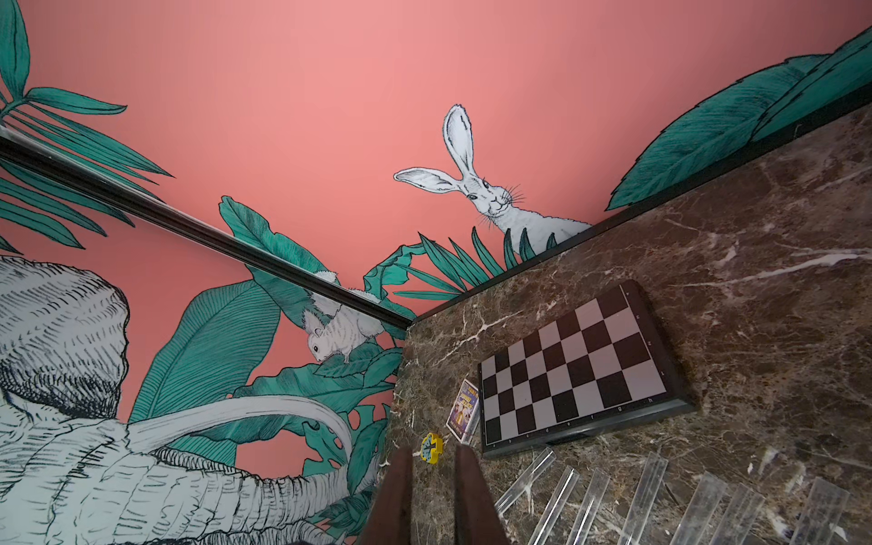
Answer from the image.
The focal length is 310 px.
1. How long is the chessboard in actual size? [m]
0.271
